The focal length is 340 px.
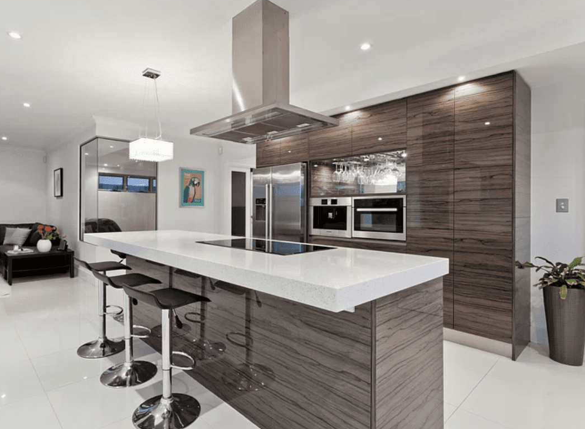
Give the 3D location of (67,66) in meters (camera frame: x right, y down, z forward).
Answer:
(-2.19, -1.44, 3.33)

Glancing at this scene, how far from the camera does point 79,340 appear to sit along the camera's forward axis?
319 centimetres

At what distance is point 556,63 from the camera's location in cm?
264

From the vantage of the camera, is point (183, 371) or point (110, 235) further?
point (110, 235)

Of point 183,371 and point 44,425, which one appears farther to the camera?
point 183,371

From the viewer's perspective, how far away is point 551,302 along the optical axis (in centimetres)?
274

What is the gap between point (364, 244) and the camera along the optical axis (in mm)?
3754

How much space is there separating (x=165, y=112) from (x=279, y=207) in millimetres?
2177

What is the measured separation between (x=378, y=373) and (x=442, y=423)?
82cm

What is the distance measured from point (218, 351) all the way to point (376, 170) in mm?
2481

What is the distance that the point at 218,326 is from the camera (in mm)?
2199

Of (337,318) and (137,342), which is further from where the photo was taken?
(137,342)

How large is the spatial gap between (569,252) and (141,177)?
5706mm

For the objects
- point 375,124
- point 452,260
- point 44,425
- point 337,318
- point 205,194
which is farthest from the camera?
point 205,194

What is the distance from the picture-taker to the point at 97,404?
2.12 m

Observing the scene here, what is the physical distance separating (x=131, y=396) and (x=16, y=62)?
3.21 metres

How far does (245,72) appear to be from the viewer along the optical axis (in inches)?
95.9

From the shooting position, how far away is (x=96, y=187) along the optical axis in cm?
532

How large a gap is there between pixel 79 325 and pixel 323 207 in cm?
297

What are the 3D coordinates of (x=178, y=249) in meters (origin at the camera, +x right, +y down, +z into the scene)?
(-0.74, 0.22, 2.21)

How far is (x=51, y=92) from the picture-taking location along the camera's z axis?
4.07 metres

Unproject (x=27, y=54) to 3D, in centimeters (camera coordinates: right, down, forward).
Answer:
(-238, -143, 308)

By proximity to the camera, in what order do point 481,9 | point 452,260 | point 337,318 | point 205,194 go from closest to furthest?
1. point 337,318
2. point 481,9
3. point 452,260
4. point 205,194
